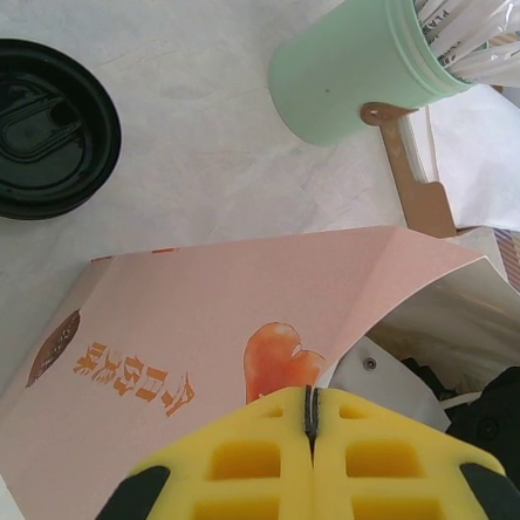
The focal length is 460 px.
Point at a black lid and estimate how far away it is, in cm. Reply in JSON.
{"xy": [40, 150], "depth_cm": 25.5}
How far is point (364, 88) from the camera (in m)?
0.356
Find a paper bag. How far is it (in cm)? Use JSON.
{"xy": [165, 339], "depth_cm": 17.1}
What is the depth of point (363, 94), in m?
0.360
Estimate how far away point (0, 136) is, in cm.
24.3
